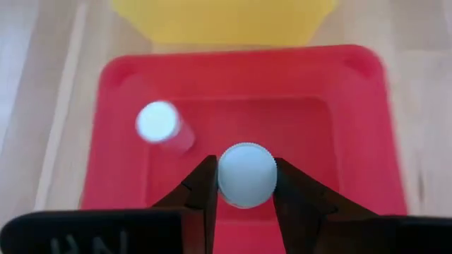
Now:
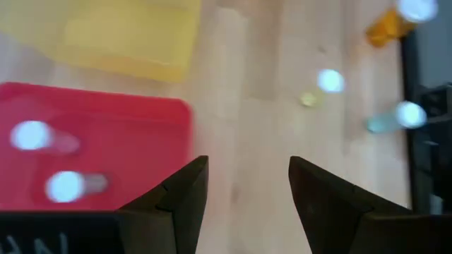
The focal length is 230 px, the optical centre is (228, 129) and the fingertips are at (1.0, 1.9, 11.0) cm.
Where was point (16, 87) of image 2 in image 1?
[130, 63]
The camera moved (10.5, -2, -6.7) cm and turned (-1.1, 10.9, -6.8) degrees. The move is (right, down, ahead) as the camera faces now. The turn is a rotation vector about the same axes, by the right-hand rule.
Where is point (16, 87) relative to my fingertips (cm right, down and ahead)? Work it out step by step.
Same point in image 1: (130, 63)
Lens distortion: small
With the camera's turn undone = (130, 63) rotated by (1.1, -10.9, 6.8) degrees = (82, 36)
Shift in x = 82 - 16 = 66 px
Pixels from centre = 82 - 228 = -146 px
Depth = (focal length * move right - pixels from centre * move ahead) / shift = (230 * 10.5 - (-146) * (-6.7)) / 66 = (2415 - 978.2) / 66 = 1436.8 / 66 = 21.8 cm
Right of the camera ~ -20.4 cm
Down from the camera ~ -4.0 cm
From the fingertips = (right, down, depth) - fingertips = (-20.4, -4.0, 21.8) - (1.0, 1.9, 11.0) = (-21.4, -5.9, 10.8) cm
Between the fingers? no
